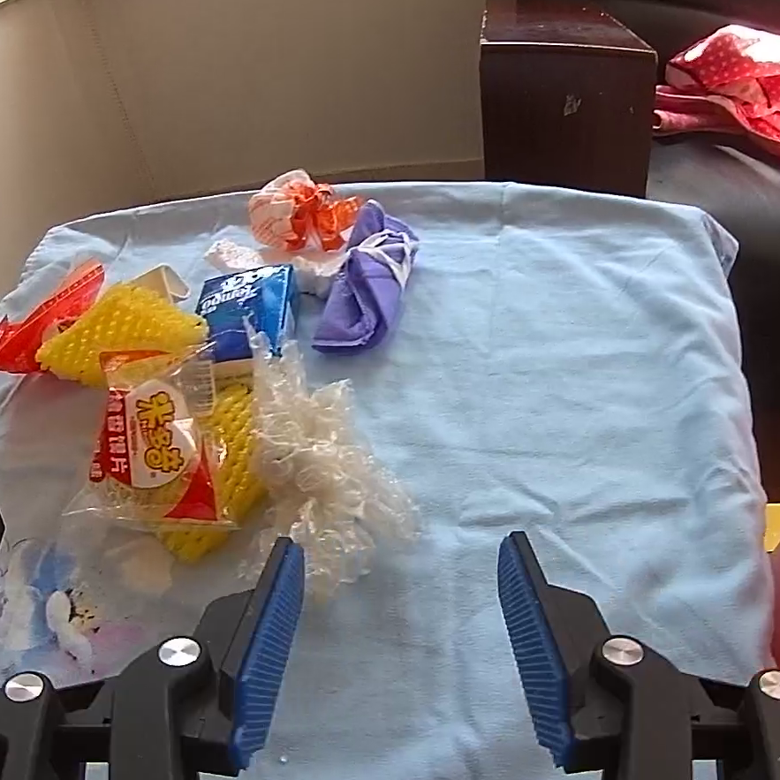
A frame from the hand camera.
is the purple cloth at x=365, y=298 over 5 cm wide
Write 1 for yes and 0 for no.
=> 0
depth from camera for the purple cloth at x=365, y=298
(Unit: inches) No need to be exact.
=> 10 in
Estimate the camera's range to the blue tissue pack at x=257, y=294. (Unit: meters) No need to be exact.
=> 0.27 m
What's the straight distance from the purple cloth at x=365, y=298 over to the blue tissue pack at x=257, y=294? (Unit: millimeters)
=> 56 mm
